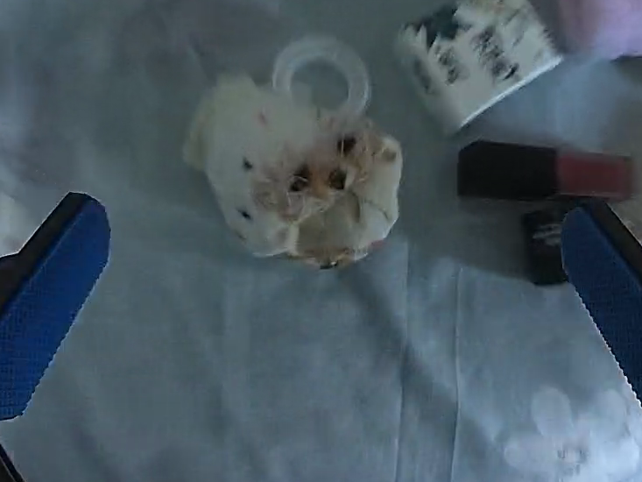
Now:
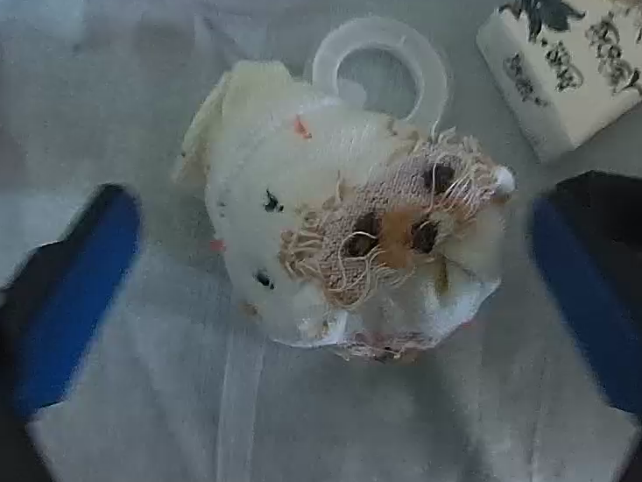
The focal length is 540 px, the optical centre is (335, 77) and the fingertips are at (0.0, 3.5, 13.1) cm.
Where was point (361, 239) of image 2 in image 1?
[298, 182]
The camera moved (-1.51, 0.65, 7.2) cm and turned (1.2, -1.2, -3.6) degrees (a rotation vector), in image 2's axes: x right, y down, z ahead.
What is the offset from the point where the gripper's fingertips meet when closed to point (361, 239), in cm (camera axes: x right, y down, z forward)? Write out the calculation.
Same point in image 1: (298, 182)
Lens distortion: small
Without the rotation = (298, 182) rotated by (-1.2, 1.2, 3.6) degrees = (302, 191)
Shift in x = 302 - 361 = -59 px
Pixels from centre = 302 - 335 = -33 px
Depth = (focal length · move right - pixels from centre · move ahead) / shift = (540 · (-1.51) - (-33) · 7.2) / (-59) = (-815.4 - (-237.6)) / (-59) = -577.8 / (-59) = 9.8 cm
Right of the camera = (x - centre x) · depth / focal length = (361 - 335) · 9.8 / 540 = 0.5 cm
Down from the camera = (y - centre y) · depth / focal length = (239 - 77) · 9.8 / 540 = 2.9 cm
Offset = (right, down, depth) - fingertips = (0.5, 2.9, 9.8) - (0.0, 3.5, 13.1) = (0.5, -0.6, -3.3) cm
If I closed now, would that point be between the fingertips? maybe
